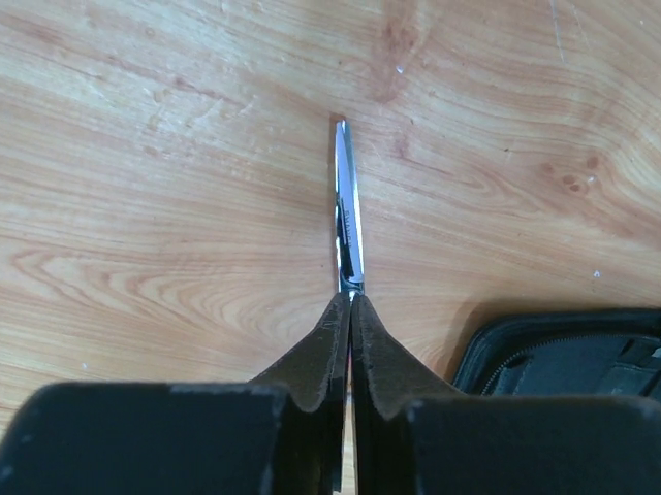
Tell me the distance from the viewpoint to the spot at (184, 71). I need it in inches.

5.5 inches

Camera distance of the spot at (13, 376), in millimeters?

197 millimeters

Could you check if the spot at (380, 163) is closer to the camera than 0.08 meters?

no

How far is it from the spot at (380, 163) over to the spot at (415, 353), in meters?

0.100 meters

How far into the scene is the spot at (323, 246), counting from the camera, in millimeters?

178 millimeters

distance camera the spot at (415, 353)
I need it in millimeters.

214 millimeters

